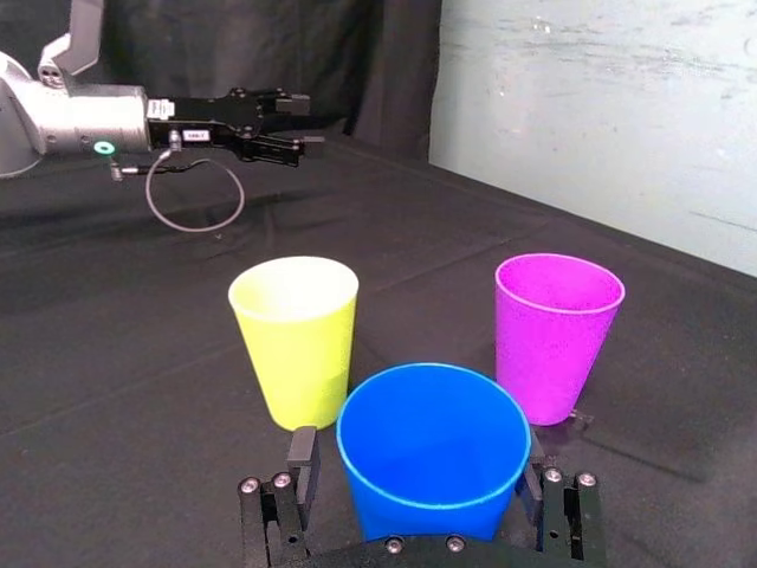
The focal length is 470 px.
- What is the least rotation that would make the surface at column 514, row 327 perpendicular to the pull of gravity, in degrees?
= 82
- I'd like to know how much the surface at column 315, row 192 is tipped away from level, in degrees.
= 0
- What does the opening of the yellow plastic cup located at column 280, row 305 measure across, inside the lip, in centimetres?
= 6.0
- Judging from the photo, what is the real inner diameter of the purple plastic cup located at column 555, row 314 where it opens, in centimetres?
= 6.3
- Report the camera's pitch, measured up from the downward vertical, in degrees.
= 60
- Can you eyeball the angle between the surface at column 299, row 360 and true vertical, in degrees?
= 9
